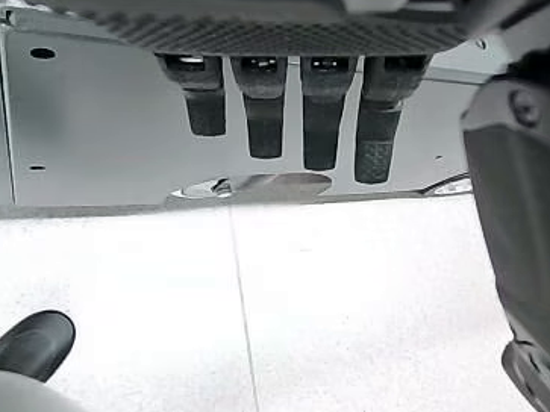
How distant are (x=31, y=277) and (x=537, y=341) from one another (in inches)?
22.48

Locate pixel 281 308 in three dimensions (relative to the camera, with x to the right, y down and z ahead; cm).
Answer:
(0.9, 13.4, 60.4)

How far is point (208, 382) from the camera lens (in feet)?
2.055

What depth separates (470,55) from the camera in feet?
0.722

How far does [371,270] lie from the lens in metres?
0.650

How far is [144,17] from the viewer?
6.4 cm

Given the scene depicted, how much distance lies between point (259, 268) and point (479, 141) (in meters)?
0.529

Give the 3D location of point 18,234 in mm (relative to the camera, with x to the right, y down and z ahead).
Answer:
(-299, 33, 547)

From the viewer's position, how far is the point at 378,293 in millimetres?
648

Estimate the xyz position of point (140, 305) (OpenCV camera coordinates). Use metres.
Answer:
(-0.173, 0.128, 0.599)

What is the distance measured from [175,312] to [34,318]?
166mm

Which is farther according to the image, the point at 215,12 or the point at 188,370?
the point at 188,370

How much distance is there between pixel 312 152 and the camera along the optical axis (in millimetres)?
168

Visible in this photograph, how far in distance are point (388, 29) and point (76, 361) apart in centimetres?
59.7

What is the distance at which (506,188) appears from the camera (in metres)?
0.075

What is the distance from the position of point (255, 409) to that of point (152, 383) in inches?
5.89

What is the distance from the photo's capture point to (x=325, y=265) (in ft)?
2.059

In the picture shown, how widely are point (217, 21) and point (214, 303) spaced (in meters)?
0.596

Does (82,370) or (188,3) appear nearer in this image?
(188,3)

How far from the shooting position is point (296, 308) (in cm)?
61.0
